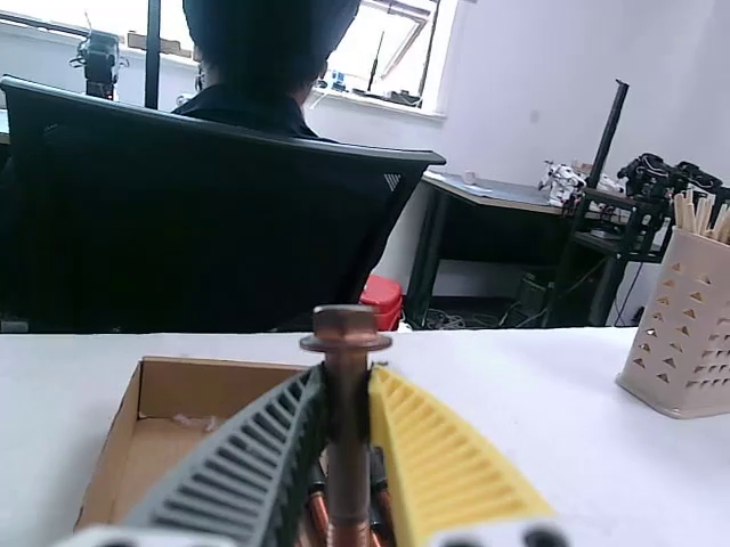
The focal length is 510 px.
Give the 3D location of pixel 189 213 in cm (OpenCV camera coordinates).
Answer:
(-19.5, -6.7, 57.6)

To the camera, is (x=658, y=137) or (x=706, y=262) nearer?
(x=706, y=262)

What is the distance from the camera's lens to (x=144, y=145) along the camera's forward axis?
0.514 meters

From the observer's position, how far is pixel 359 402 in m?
0.123

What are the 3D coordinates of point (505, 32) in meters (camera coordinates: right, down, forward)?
(0.567, -0.968, 2.076)

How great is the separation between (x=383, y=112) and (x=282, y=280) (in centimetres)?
153.9

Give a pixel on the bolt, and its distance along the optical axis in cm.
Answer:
(348, 438), 12.4 cm

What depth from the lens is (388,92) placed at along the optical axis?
6.961 feet

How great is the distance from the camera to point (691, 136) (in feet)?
7.713

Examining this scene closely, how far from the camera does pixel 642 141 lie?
231.0 centimetres

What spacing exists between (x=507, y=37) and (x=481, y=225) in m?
0.764

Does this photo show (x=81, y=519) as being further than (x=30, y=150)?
No

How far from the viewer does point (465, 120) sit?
6.984ft

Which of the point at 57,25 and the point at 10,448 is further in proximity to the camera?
the point at 57,25

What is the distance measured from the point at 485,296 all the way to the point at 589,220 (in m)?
0.652

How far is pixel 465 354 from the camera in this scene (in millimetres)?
536

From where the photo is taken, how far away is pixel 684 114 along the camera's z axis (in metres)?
2.319

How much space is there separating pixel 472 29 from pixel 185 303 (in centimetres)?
184.3
